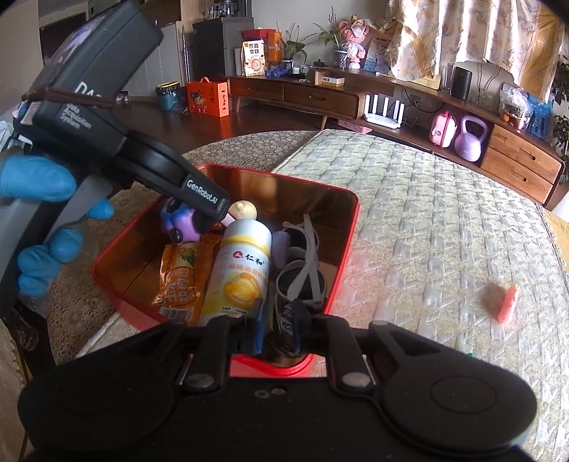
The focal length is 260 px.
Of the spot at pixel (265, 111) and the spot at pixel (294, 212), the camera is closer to the spot at pixel (294, 212).
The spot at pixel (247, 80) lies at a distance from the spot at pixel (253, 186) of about 198.7 cm.
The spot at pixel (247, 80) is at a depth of 182.9 cm.
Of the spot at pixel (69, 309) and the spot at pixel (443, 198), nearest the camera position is the spot at pixel (69, 309).
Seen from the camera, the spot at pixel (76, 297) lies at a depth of 23.0 cm.
